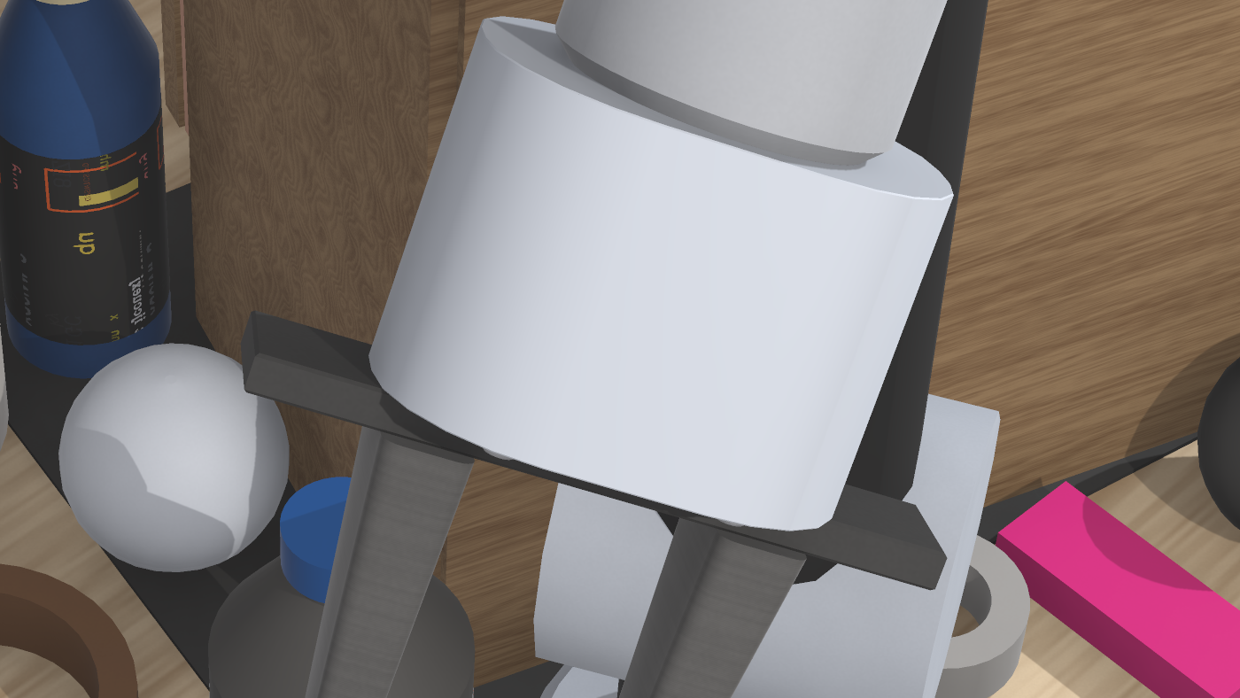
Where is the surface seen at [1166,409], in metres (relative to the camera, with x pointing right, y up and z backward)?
(0.169, -0.019, -1.106)

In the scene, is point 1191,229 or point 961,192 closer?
point 961,192

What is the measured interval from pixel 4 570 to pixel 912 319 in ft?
1.12

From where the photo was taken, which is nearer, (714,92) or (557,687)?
(714,92)

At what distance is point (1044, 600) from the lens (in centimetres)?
106.9

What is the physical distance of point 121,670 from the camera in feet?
3.30

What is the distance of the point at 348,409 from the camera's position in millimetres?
499

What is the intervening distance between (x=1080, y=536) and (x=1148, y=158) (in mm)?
125

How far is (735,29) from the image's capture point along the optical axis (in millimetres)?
476

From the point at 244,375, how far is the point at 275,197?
515 millimetres

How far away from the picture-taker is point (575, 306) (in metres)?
0.48

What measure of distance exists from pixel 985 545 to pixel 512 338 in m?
0.59

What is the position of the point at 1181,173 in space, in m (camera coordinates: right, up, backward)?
(0.160, 0.050, -1.023)

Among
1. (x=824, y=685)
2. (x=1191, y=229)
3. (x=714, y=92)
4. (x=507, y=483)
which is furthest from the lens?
(x=1191, y=229)

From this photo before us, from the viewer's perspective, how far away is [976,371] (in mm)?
1044

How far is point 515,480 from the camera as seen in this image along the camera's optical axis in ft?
3.21

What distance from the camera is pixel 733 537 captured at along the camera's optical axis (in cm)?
51.0

